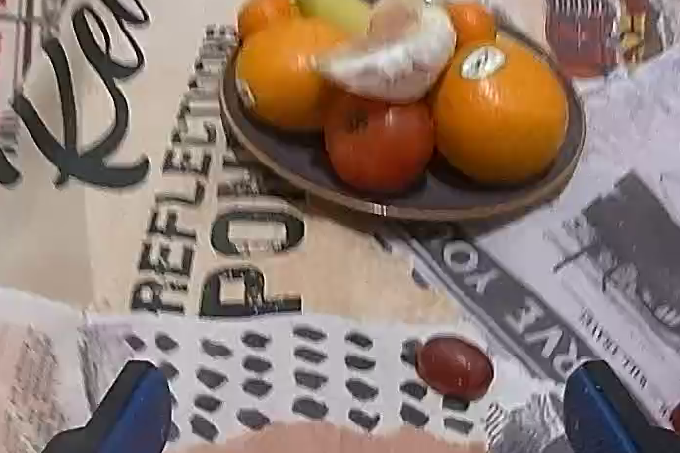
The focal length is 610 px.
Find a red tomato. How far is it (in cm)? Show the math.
Pixel: (376, 146)
Opposite edges: (324, 139), (432, 151)
Apparent size = sqrt((432 - 324)^2 + (151 - 139)^2) = 109 px
Actual size ≈ 4.6 cm
Depth = focal length * actual size / apparent size = 610 * 4.6 / 109 = 25.7 cm
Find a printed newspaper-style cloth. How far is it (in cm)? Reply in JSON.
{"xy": [10, 199], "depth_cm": 23.5}
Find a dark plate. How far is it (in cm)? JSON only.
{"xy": [442, 199], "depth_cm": 27.0}
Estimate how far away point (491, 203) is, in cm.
26.3
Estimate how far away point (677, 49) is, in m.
0.401
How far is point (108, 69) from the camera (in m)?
0.317
